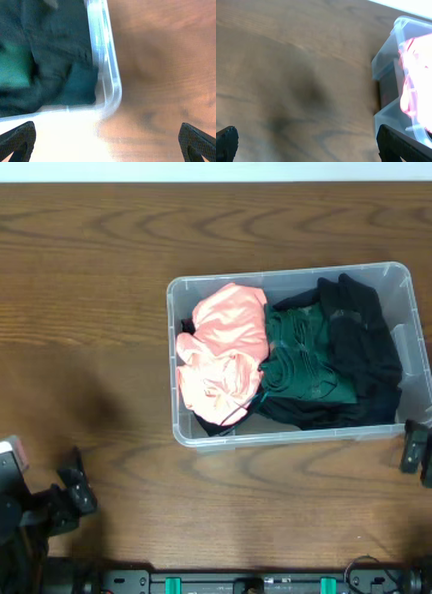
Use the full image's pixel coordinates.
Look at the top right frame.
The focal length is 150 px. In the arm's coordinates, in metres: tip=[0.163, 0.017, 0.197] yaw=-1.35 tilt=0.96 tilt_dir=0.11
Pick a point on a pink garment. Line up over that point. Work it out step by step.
Pink garment: pixel (425, 81)
Spot straight below the gripper: (285, 150)
Gap right in the image: about 0.221 m
Gap up in the image: about 0.104 m
Image right, in the arm's axes = (cos(yaw), sin(yaw)) = (cos(-1.35), sin(-1.35)) = (0.219, -0.976)
Image up, in the arm's axes = (-sin(yaw), cos(yaw)) = (0.976, 0.219)
Move = gap right * image right + gap up * image up = 0.221 * (0.219, -0.976) + 0.104 * (0.976, 0.219) = (0.150, -0.193) m
Goal = tip + move = (0.163, 0.017) + (0.150, -0.193) = (0.313, -0.176) m
Distance to move = sqrt(0.150^2 + (-0.193)^2) = 0.244 m
Lined up to begin with (within 0.02 m)? 0.244 >= 0.02, so no
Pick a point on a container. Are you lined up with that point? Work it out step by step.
Container: pixel (384, 67)
Spot straight below the gripper: (285, 150)
Gap right in the image: about 0.211 m
Gap up in the image: about 0.175 m
Image right, in the arm's axes = (cos(yaw), sin(yaw)) = (cos(-1.35), sin(-1.35)) = (0.219, -0.976)
Image up, in the arm's axes = (-sin(yaw), cos(yaw)) = (0.976, 0.219)
Move = gap right * image right + gap up * image up = 0.211 * (0.219, -0.976) + 0.175 * (0.976, 0.219) = (0.217, -0.168) m
Goal = tip + move = (0.163, 0.017) + (0.217, -0.168) = (0.380, -0.151) m
Distance to move = sqrt(0.217^2 + (-0.168)^2) = 0.274 m
Lined up (within 0.02 m)? 0.274 >= 0.02, so no
